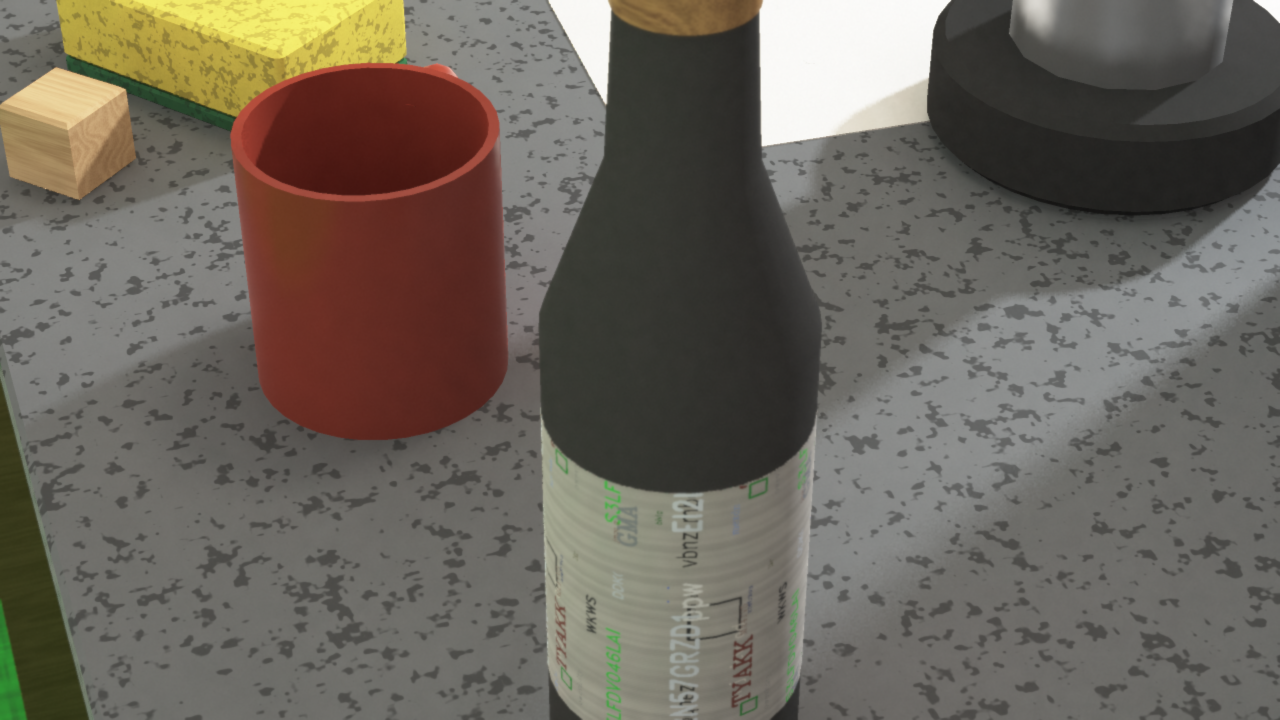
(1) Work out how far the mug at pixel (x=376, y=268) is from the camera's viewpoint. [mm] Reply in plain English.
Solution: The range from the camera to the mug at pixel (x=376, y=268) is 643 millimeters.
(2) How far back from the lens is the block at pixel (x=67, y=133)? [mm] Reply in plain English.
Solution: The camera's distance to the block at pixel (x=67, y=133) comes out to 764 millimeters.
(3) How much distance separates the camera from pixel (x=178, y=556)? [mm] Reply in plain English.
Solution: The camera's distance to pixel (x=178, y=556) comes out to 638 millimeters.
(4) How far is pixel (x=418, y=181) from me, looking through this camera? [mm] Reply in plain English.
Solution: The z-distance from the camera to pixel (x=418, y=181) is 710 millimeters.
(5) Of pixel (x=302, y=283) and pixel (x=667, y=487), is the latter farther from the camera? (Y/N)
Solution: N
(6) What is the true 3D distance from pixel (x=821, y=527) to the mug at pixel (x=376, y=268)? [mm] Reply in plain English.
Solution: A string stretched from pixel (x=821, y=527) to the mug at pixel (x=376, y=268) would measure 143 millimeters.
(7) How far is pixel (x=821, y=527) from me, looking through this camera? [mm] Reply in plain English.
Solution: From the viewpoint of this photo, pixel (x=821, y=527) is 649 millimeters away.
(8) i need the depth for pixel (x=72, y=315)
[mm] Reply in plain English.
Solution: From where the picture was taken, pixel (x=72, y=315) is about 729 millimeters away.
